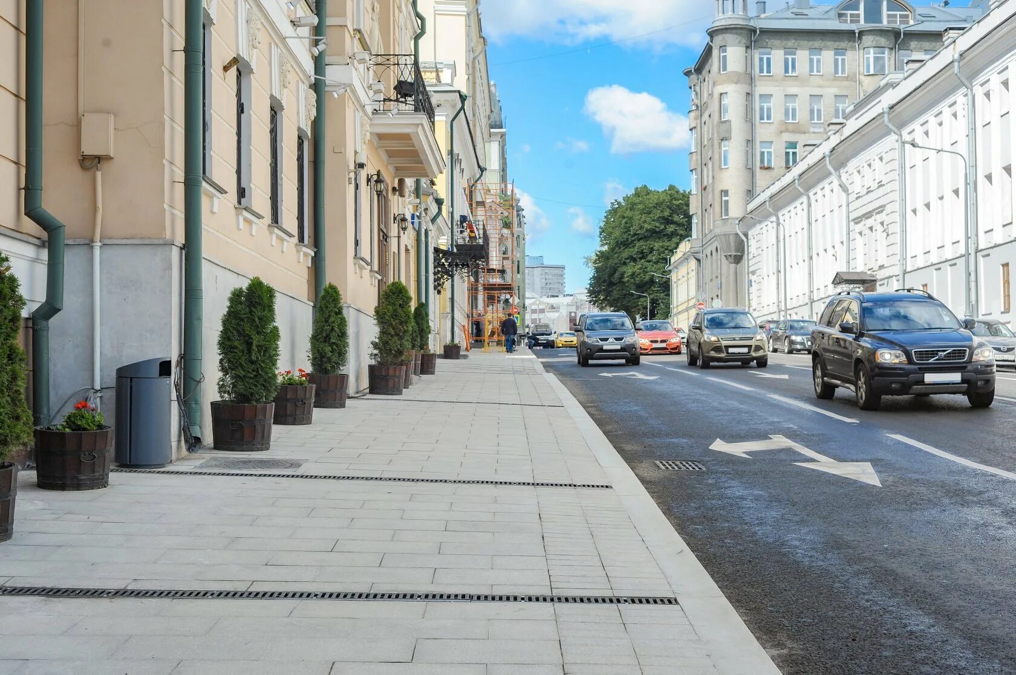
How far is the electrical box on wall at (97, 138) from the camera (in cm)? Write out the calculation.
Opposite edges: (97, 112), (97, 156)
True size ≈ 37.7 cm
Apparent size = 156 - 112 = 44 px
Focal length ≈ 1130 px
Distance from the camera = focal length * true size / apparent size = 1130 * 37.7 / 44 = 968.2 cm
